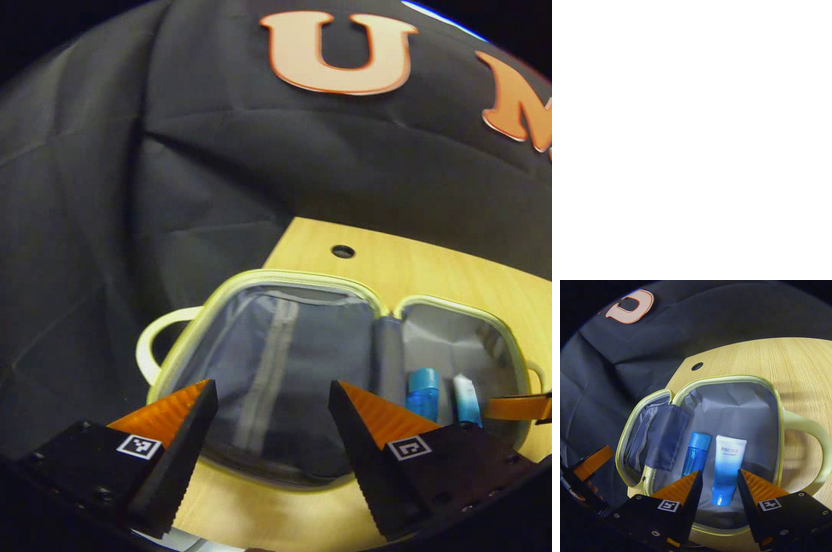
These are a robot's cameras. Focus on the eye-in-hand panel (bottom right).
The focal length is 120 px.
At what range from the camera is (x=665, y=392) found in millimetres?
348

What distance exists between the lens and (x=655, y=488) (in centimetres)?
19.3

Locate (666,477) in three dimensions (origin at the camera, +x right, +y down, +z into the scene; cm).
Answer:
(-6.7, 14.5, 22.3)

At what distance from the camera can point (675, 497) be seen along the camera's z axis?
0.273 feet

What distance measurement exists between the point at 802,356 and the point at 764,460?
0.339 meters

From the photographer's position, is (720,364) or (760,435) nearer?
(760,435)

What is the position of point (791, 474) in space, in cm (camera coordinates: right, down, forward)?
(15.1, 10.9, 13.2)

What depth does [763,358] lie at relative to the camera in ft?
0.933

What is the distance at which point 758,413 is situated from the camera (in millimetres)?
209

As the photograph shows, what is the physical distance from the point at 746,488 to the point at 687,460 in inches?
5.68

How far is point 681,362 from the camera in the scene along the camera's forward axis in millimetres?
597

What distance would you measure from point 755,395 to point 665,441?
7.82 inches

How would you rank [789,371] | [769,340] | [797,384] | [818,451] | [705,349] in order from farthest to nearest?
[705,349] > [769,340] > [789,371] > [797,384] > [818,451]

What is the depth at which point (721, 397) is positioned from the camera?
10.19 inches

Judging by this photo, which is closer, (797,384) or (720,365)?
(797,384)

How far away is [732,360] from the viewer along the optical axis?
35.8cm

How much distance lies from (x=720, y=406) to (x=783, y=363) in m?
0.224

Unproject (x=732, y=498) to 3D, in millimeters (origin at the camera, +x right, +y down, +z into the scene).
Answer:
(50, 148, 146)

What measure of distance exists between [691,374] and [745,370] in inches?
8.63

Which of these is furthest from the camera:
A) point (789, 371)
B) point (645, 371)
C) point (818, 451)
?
point (645, 371)

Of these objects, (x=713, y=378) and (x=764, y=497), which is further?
(x=713, y=378)

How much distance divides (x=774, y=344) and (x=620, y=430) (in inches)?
34.63

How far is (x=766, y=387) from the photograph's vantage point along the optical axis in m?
0.168
